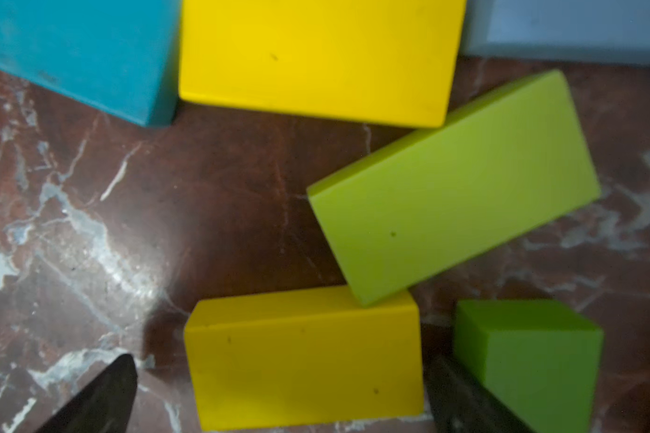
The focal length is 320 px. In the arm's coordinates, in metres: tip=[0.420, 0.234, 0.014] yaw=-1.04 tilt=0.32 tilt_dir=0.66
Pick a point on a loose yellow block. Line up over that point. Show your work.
Loose yellow block: at (305, 391)
Spot straight below the gripper: (283, 367)
Offset right in the picture ≈ 0.006 m
Offset up in the picture ≈ 0.002 m
Picture right, in the arm's axes = (cos(yaw), sin(yaw)) = (cos(-1.04), sin(-1.04)) = (0.506, -0.862)
Picture up, in the arm's axes = (-sin(yaw), cos(yaw)) = (0.862, 0.506)
Move = offset right · picture right + offset up · picture up = 0.006 · (0.506, -0.862) + 0.002 · (0.862, 0.506) = (0.005, -0.004) m
New position = tip + move = (0.420, 0.234) + (0.005, -0.004) = (0.425, 0.230) m
Length of the move = √(0.005² + (-0.004)²) = 0.006 m
Lined up before the move (within 0.02 m)? 0.006 < 0.02, so yes
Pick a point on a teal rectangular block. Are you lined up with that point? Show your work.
Teal rectangular block: at (36, 11)
Spot straight below the gripper: (283, 367)
Offset right in the picture ≈ -0.055 m
Offset up in the picture ≈ 0.090 m
Picture right, in the arm's axes = (cos(yaw), sin(yaw)) = (cos(-1.04), sin(-1.04)) = (0.506, -0.862)
Picture up, in the arm's axes = (-sin(yaw), cos(yaw)) = (0.862, 0.506)
Move = offset right · picture right + offset up · picture up = -0.055 · (0.506, -0.862) + 0.090 · (0.862, 0.506) = (0.050, 0.093) m
New position = tip + move = (0.420, 0.234) + (0.050, 0.093) = (0.470, 0.327) m
Length of the move = √(0.050² + 0.093²) = 0.106 m
Lined up (within 0.02 m)? 0.106 ≥ 0.02, so no
